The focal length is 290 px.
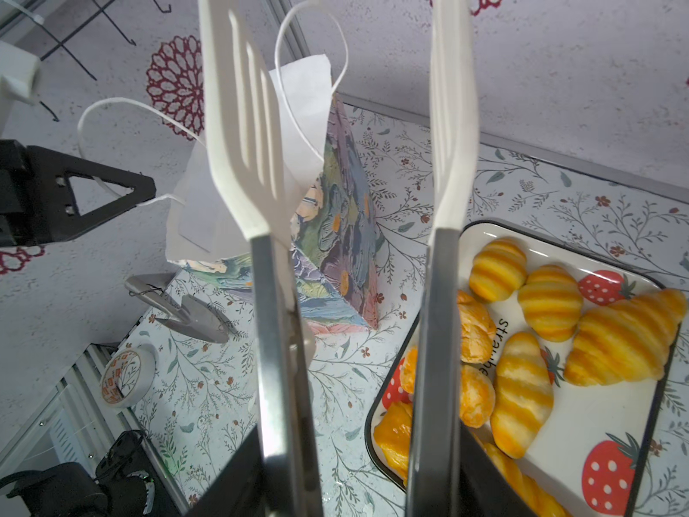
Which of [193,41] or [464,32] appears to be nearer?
[464,32]

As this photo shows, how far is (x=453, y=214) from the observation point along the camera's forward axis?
64 millimetres

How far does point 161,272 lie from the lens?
65.5 centimetres

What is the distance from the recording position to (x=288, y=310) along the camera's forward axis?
0.076 m

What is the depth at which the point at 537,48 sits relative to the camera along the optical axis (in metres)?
0.378

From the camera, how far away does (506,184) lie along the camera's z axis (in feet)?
1.513

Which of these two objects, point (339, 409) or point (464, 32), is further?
point (339, 409)

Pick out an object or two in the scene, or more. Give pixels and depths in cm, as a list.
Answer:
- tray [585,416]: 32.0 cm

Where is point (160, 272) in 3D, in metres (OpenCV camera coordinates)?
(-0.399, 0.028, 0.654)

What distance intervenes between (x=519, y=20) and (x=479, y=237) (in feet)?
0.906

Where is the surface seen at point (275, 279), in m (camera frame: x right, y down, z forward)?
(-0.018, 0.005, 0.076)

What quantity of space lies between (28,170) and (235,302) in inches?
13.97

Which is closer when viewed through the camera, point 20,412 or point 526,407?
point 526,407

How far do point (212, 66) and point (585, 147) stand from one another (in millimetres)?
572

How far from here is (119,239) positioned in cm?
57.8

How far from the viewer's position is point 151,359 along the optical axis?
0.550m

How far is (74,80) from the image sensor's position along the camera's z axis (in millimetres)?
434

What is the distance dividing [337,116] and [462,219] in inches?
10.38
